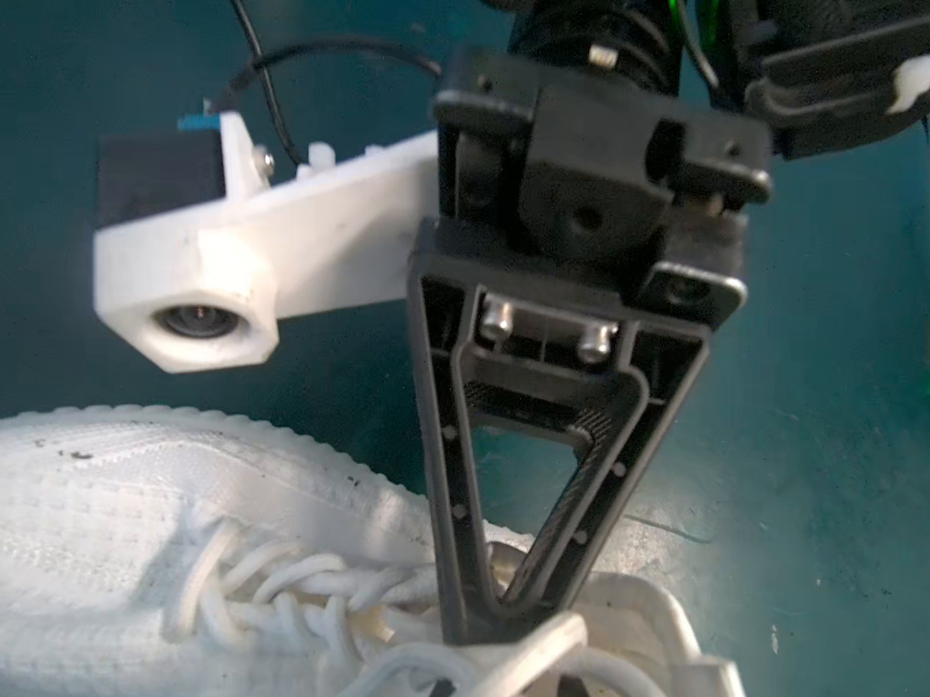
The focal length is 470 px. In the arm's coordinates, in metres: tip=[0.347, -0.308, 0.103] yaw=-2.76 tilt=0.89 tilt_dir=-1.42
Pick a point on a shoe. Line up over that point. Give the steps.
Shoe: pixel (131, 570)
Spot straight below the gripper: (502, 691)
Offset right in the picture ≈ -0.093 m
Offset up in the picture ≈ 0.026 m
Picture right, in the arm's axes = (cos(yaw), sin(yaw)) = (cos(-2.76), sin(-2.76)) = (-0.928, -0.372)
Picture up, in the arm's axes = (-sin(yaw), cos(yaw)) = (0.372, -0.928)
Move = offset right × picture right + offset up × picture up = -0.093 × (-0.928, -0.372) + 0.026 × (0.372, -0.928) = (0.096, 0.010) m
New position = tip + move = (0.347, -0.308) + (0.096, 0.010) = (0.443, -0.298) m
Distance to move = √(0.096² + 0.010²) = 0.097 m
Lined up already (within 0.02 m)? 0.097 ≥ 0.02, so no
